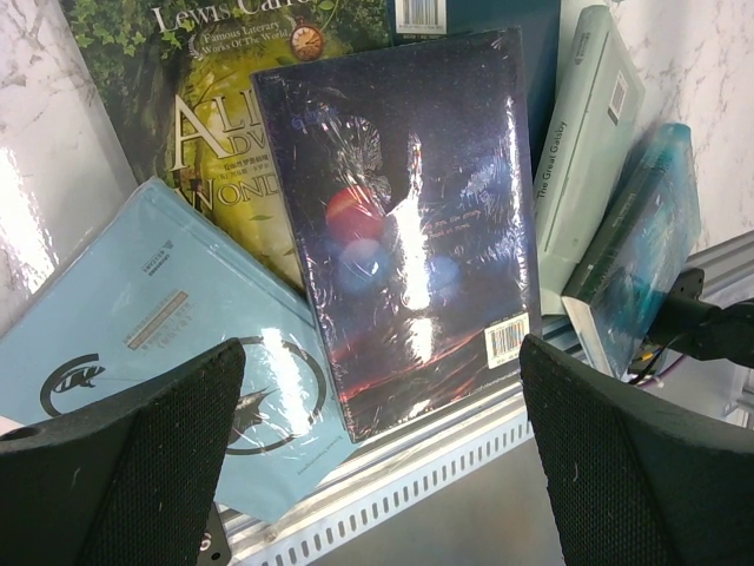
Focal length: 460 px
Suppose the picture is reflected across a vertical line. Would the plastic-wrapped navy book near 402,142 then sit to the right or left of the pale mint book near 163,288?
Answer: Left.
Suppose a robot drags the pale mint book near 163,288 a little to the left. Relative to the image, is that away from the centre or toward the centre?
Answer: Away from the centre.
